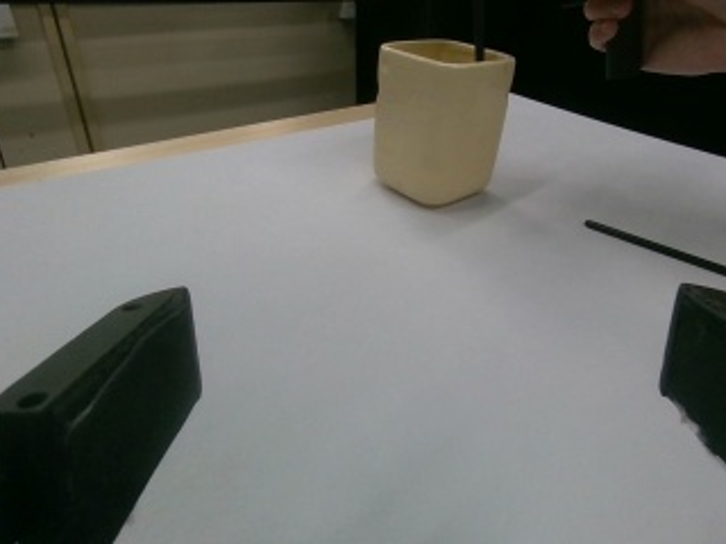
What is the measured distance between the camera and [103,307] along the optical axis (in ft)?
0.894

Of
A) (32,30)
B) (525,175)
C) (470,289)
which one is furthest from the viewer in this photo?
(32,30)

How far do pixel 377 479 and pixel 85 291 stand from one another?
0.198 meters

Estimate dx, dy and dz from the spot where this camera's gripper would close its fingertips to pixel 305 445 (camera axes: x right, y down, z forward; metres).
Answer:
(-0.038, 0.065, 0.093)

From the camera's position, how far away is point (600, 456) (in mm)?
207

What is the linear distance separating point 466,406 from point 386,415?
3.8cm

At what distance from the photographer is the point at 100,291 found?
0.929 feet

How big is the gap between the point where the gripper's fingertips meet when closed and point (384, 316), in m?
0.166

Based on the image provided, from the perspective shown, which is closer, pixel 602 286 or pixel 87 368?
pixel 87 368

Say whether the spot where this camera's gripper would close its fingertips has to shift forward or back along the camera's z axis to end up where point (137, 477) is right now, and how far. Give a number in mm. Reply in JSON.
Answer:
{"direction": "back", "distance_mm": 39}

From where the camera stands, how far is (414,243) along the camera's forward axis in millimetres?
346

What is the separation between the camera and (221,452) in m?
0.201

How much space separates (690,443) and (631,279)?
0.439 feet

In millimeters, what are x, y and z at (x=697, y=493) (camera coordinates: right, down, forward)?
(136, 90, 194)

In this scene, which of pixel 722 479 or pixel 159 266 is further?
pixel 159 266

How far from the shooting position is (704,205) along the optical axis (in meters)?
0.429

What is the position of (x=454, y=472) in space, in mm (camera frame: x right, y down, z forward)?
(37, 81, 198)

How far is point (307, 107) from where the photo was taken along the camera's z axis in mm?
1811

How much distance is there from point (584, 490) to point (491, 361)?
0.076 metres

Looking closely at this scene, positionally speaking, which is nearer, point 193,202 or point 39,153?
point 193,202

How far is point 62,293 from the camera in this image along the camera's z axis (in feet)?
0.919

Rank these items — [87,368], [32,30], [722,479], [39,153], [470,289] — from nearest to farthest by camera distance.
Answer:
[87,368] < [722,479] < [470,289] < [32,30] < [39,153]

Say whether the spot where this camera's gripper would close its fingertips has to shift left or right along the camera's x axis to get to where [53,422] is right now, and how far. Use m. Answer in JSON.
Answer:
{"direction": "left", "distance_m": 0.050}

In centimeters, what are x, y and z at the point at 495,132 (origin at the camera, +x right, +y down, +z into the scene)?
(10.3, -10.9, 37.9)

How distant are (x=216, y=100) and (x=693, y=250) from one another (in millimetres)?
1506

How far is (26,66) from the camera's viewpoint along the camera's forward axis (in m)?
1.220

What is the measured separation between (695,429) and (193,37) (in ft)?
5.178
